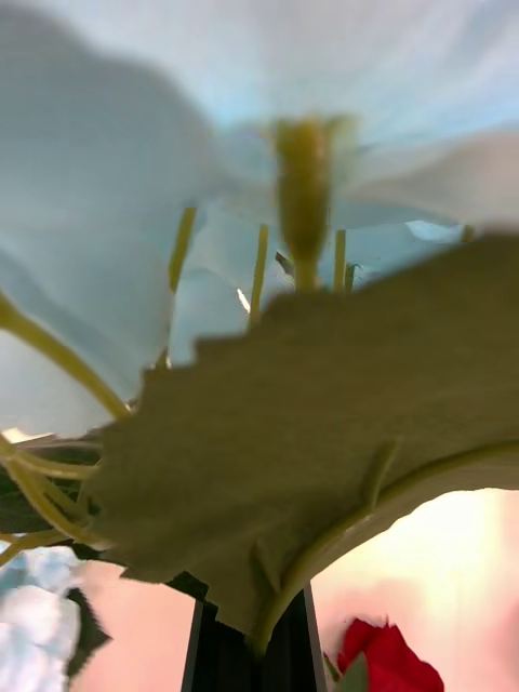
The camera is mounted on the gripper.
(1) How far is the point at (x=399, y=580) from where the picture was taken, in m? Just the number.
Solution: 0.389
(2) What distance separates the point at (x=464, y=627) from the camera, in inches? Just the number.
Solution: 15.9
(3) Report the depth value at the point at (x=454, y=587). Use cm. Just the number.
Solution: 40.7
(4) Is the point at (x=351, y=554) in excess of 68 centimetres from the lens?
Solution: no
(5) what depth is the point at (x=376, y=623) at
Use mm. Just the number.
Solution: 374
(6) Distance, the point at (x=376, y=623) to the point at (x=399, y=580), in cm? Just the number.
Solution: 4.2
